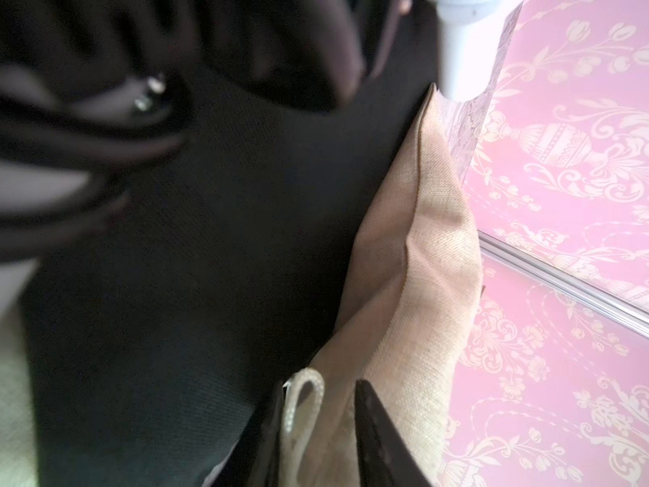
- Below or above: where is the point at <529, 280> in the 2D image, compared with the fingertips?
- Above
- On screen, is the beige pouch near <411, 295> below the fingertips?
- No
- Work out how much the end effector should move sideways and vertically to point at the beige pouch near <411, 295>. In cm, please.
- Right 4.6 centimetres / up 0.2 centimetres
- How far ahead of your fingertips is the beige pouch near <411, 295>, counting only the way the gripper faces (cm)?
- 4.9 centimetres
